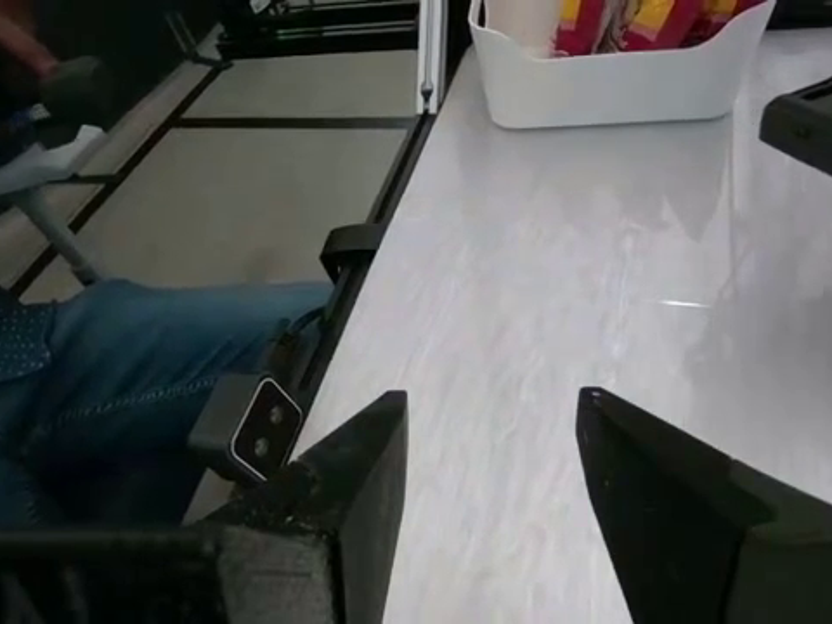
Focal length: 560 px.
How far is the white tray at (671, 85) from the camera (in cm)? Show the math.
Physical size ≈ 17.6 cm
Edges: (481, 64), (747, 64)
Size in pixels = 747 - 481 = 266 px
Depth = focal length · physical size / size in pixels = 560 · 17.6 / 266 = 37.1 cm
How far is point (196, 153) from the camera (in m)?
2.118
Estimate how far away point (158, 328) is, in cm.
60.7
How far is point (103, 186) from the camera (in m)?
2.089
